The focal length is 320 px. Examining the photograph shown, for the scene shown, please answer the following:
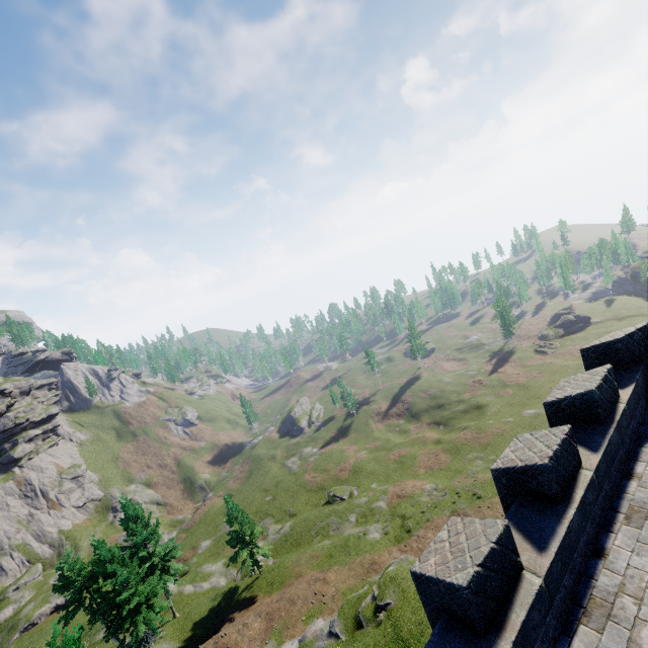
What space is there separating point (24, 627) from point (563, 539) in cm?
7042

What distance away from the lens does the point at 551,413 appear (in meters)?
8.48

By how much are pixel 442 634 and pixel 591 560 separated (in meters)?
3.39

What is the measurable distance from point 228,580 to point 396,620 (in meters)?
28.4

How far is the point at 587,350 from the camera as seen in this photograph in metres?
10.1

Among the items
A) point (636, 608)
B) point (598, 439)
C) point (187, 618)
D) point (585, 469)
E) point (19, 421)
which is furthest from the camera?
point (19, 421)

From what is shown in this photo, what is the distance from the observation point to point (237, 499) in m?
63.2

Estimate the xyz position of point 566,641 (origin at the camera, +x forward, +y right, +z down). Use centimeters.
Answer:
(506, 379, 496)

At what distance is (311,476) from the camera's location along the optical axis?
6138 centimetres

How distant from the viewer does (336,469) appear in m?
60.6

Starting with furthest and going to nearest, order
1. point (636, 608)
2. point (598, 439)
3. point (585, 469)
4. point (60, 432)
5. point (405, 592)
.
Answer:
point (60, 432) > point (405, 592) > point (598, 439) > point (585, 469) > point (636, 608)

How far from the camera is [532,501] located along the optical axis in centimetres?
639

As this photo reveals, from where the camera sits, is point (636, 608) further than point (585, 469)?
No

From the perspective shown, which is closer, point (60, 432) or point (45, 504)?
point (45, 504)

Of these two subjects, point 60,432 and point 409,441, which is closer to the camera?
point 409,441

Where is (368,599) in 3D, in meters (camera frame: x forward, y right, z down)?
(24.78, 3.37, 21.10)

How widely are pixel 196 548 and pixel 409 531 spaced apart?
1471 inches

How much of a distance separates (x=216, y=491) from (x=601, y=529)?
75.8 m

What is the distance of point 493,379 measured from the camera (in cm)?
7156

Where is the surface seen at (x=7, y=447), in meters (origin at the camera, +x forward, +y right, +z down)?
(63.56, -62.07, 24.13)

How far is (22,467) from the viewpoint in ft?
207

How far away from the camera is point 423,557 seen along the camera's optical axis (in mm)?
5605

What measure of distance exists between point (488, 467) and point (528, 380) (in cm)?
2959
